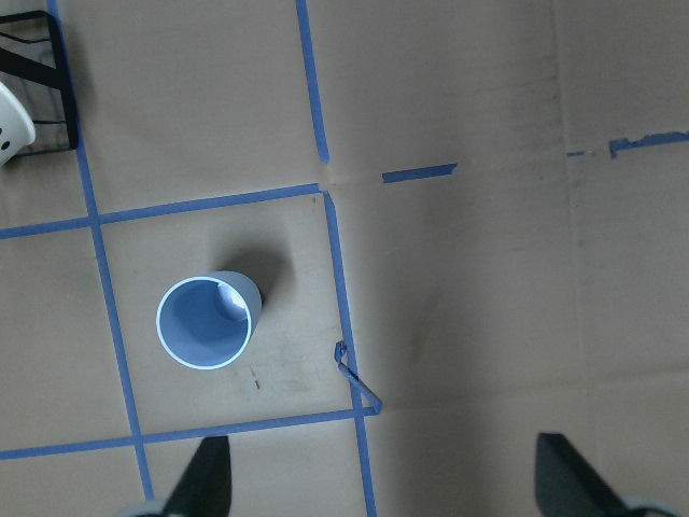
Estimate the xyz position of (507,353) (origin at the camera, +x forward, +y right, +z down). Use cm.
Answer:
(51.5, 16.4, 9.9)

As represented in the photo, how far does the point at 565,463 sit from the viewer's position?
4.98 inches

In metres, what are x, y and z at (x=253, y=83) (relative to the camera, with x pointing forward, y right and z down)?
(0.485, -0.093, -0.170)

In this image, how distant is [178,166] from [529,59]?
35.7cm

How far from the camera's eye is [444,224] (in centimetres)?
49.9

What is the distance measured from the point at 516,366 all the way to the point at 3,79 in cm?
58.8

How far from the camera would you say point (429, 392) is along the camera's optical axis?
52.2 centimetres

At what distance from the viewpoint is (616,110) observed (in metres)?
0.480

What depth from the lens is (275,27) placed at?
0.478 m

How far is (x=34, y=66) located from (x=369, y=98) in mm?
303

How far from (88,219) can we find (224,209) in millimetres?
140

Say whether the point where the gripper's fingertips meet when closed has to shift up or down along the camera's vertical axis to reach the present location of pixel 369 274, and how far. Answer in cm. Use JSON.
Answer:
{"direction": "up", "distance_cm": 4.2}

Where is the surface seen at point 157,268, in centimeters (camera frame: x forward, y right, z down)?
(51.2, -19.7, 1.1)

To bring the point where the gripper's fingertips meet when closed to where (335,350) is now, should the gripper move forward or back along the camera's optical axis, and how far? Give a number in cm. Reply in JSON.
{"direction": "forward", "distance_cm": 35.8}

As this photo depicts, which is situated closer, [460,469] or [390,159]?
[390,159]

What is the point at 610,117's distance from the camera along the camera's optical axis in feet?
1.579

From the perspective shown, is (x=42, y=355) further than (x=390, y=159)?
Yes

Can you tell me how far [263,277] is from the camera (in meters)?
0.511

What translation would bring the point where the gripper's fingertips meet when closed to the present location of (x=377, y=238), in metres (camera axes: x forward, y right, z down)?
(0.342, 0.017, -0.078)

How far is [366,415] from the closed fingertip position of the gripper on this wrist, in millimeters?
382

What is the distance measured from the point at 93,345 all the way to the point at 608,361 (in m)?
0.538

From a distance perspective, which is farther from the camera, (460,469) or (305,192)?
(460,469)

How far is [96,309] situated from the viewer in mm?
519

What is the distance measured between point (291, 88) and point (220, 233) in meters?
0.160

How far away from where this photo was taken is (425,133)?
48.8 cm
